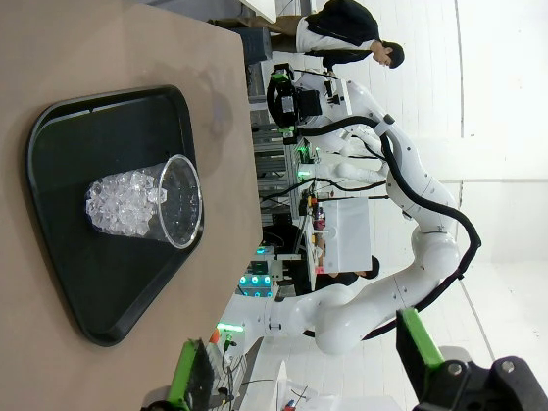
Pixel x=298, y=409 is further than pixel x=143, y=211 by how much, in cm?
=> 77.3 cm
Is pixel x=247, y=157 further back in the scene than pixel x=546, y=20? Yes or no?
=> No
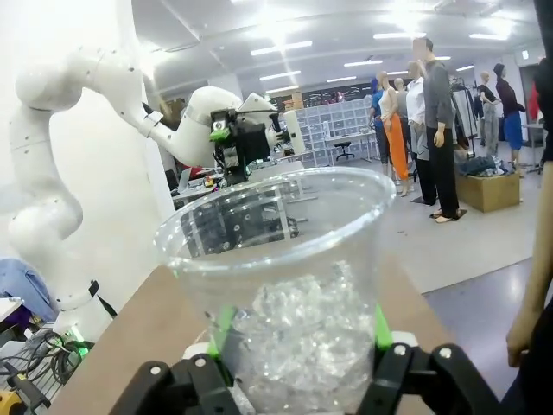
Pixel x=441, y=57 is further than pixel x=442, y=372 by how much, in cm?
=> 518.9 cm
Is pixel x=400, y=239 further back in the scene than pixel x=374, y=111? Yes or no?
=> No
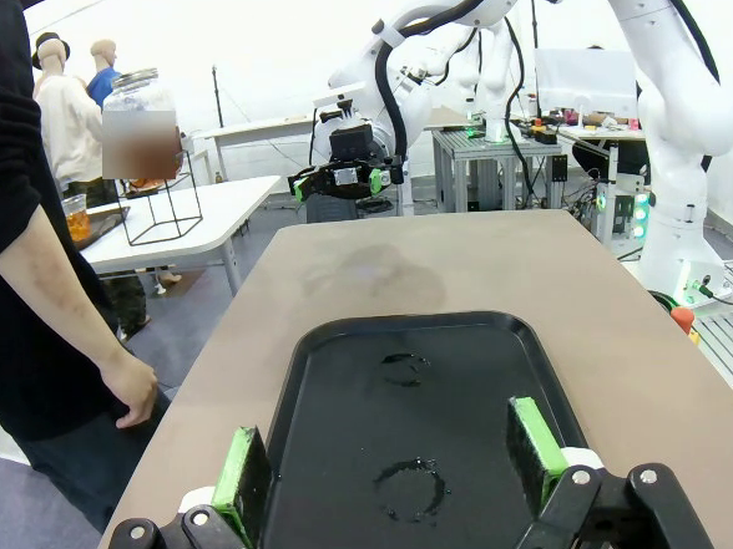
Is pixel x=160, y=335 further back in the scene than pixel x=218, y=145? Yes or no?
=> No
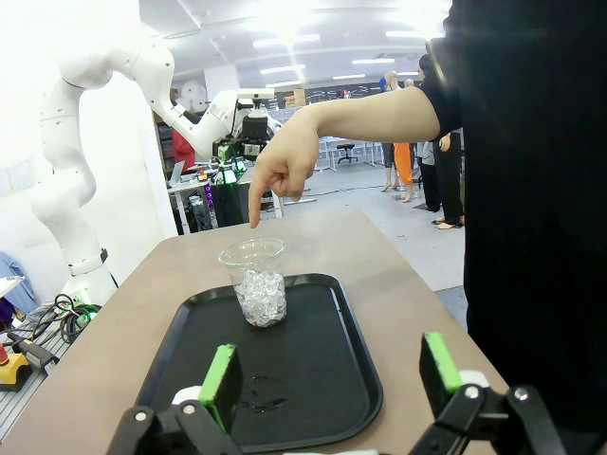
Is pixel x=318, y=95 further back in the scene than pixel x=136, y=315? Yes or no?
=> Yes
